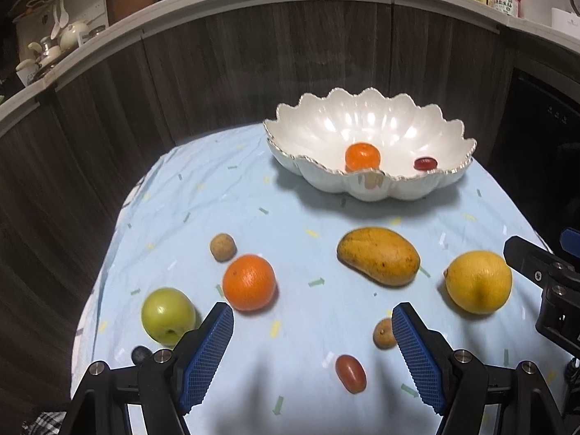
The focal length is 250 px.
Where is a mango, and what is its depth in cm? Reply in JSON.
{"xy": [378, 255], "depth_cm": 20.4}
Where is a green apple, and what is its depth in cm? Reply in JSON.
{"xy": [168, 314], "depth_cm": 16.5}
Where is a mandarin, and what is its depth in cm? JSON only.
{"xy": [362, 156], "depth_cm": 29.4}
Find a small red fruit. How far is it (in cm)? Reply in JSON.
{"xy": [425, 163], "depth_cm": 31.1}
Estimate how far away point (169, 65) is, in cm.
42.2
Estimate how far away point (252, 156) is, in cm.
37.7
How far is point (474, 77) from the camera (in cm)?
50.7
